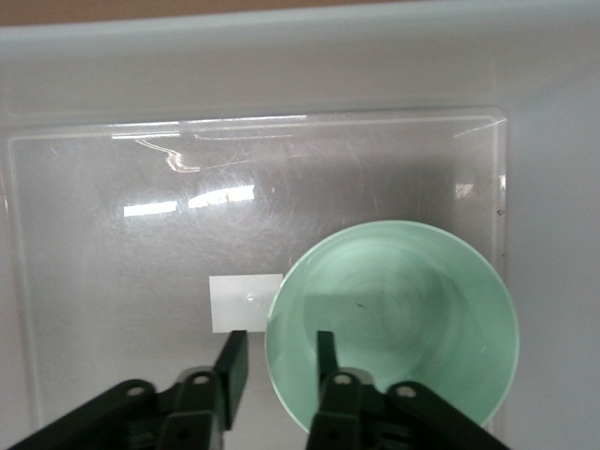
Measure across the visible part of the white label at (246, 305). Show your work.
Physical size ~ 3.5 cm
Opposite edges: (245, 275), (247, 330)
Size in the image = sqrt((247 - 245)**2 + (330 - 275)**2) = 55 px
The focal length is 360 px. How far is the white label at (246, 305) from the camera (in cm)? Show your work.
Distance from the camera = focal length * physical size / size in the image = 360 * 3.5 / 55 = 22.9 cm
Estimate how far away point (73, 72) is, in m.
0.141
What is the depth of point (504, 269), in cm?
21.3
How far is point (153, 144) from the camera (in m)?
0.214
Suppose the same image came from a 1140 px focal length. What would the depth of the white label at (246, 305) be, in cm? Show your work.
Distance from the camera = focal length * physical size / size in the image = 1140 * 3.5 / 55 = 72.5 cm
